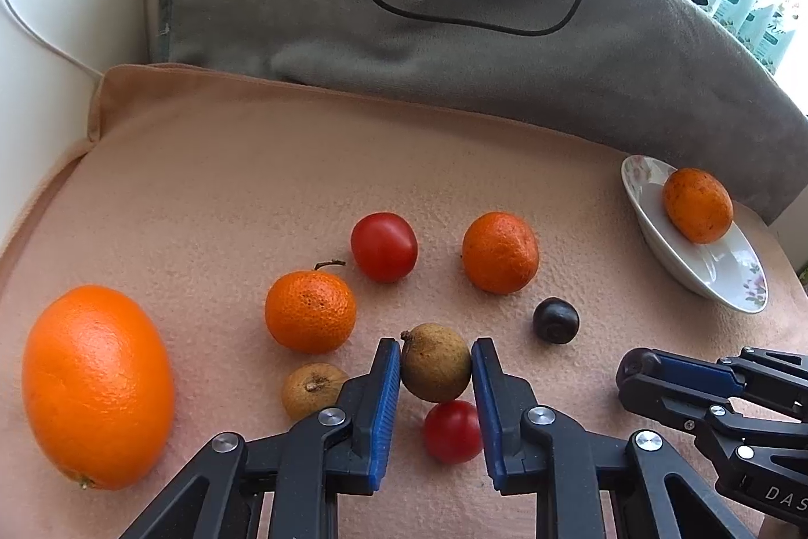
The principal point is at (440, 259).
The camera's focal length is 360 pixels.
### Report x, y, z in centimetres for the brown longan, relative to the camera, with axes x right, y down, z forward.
0.0, 3.5, 11.4

